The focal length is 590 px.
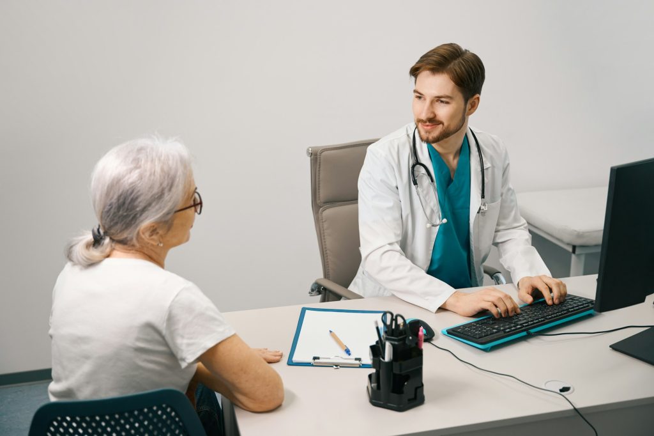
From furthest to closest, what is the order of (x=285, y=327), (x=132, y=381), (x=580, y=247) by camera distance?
1. (x=580, y=247)
2. (x=285, y=327)
3. (x=132, y=381)

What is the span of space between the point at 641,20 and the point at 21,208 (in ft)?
9.46

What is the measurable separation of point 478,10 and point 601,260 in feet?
5.59

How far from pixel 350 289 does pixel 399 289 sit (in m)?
0.39

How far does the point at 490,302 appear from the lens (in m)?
1.54

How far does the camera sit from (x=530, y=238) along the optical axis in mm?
1978

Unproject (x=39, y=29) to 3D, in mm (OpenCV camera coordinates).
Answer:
(-1134, -742, 2346)

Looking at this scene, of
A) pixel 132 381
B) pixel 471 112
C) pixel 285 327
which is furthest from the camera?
pixel 471 112

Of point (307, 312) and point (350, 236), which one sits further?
point (350, 236)

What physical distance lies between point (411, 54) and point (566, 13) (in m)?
0.73

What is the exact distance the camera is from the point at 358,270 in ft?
6.84

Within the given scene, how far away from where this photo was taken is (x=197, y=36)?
247cm

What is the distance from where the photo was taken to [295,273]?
285 centimetres

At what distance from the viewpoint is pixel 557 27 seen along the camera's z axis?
2.71m

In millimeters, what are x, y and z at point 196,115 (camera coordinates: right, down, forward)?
(-560, -439, 2549)

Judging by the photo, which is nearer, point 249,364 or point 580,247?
point 249,364

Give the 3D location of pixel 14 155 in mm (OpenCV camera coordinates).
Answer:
(-1281, -258, 2438)

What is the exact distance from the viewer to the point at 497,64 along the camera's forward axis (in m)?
2.72

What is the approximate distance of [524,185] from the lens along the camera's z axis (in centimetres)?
288

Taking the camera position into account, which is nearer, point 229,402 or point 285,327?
point 229,402

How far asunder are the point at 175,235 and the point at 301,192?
1.52 metres

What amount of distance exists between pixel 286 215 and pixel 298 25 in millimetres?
841

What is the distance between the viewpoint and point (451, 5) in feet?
8.64
